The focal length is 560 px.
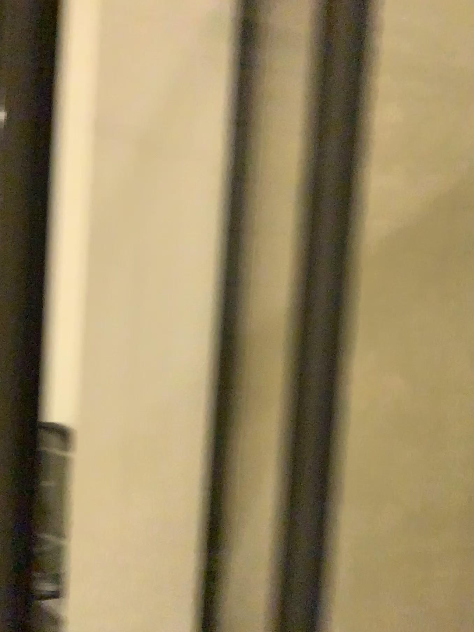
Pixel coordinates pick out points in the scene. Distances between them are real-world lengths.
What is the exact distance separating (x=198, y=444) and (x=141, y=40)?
3.52 feet

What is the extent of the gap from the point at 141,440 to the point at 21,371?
0.81 metres

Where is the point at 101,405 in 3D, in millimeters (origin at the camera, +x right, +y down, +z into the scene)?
(-367, 245, 1521)

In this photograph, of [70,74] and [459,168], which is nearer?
[459,168]

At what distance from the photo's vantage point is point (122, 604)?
1.50 m

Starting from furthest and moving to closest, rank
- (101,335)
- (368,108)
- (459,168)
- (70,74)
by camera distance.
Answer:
(70,74) > (101,335) > (459,168) > (368,108)

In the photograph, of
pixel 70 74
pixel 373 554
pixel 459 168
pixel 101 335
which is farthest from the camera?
pixel 70 74

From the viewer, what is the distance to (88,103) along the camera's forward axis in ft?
7.47

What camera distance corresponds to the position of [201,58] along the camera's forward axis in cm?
138

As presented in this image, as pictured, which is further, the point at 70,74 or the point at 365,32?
the point at 70,74

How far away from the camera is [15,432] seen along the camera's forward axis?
72cm

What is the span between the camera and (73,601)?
63.7 inches

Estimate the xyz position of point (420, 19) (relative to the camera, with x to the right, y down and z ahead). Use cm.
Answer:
(25, -41, 77)

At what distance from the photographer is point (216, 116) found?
1.38 metres

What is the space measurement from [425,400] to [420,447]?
0.08 m

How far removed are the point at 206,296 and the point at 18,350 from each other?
67 centimetres

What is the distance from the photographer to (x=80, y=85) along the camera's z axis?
2.29 m

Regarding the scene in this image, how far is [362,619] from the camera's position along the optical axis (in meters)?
0.95

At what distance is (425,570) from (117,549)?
0.96 metres

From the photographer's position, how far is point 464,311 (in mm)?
780

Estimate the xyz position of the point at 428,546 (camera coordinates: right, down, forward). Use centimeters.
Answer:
(31, 38, 91)

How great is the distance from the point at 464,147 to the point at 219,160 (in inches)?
26.2

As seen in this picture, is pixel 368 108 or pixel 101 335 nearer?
pixel 368 108
